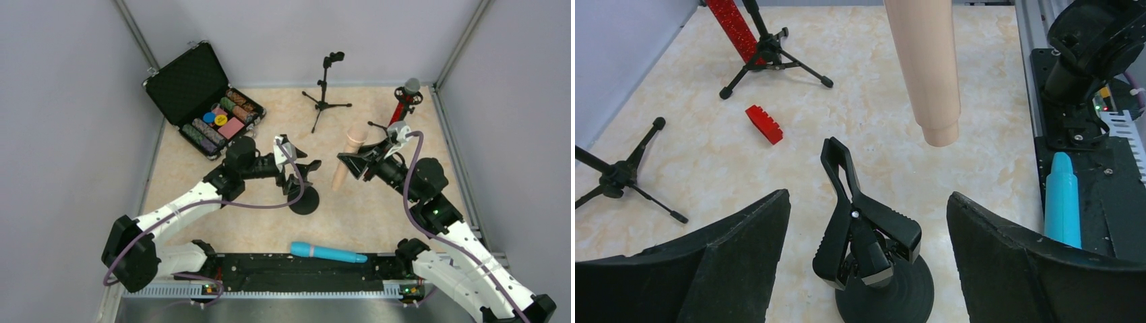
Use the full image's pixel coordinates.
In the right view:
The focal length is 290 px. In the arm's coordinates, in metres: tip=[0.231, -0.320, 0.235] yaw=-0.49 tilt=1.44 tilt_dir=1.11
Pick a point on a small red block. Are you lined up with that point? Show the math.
Small red block: at (763, 125)
Spot straight below the gripper: (893, 280)
Error right in the image ≈ -0.181 m
Error up in the image ≈ 0.215 m
Image right, in the arm's axes = (cos(yaw), sin(yaw)) = (cos(-0.49), sin(-0.49)) = (0.882, -0.471)
Image up, in the arm's axes = (-sin(yaw), cos(yaw)) = (0.471, 0.882)
Move = error right · image right + error up · image up = -0.181 · (0.882, -0.471) + 0.215 · (0.471, 0.882) = (-0.058, 0.275) m
New position = tip + move = (0.231, -0.320) + (-0.058, 0.275) = (0.173, -0.045) m
Length of the move = √((-0.058)² + 0.275²) = 0.281 m
Lined up (within 0.02 m)? 0.281 ≥ 0.02, so no
